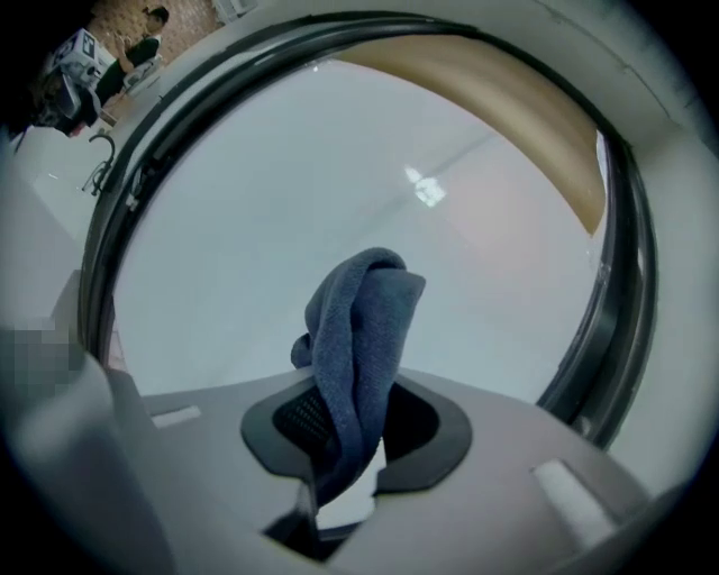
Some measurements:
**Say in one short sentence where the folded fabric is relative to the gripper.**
The folded fabric is held between the gripper's fingers.

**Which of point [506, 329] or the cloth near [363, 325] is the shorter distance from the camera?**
The cloth near [363, 325]

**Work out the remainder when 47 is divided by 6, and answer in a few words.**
The remainder is 5

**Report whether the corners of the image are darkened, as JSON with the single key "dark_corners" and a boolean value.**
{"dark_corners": true}

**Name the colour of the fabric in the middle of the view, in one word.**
Blue

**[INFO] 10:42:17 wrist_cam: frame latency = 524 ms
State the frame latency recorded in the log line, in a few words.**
524 ms

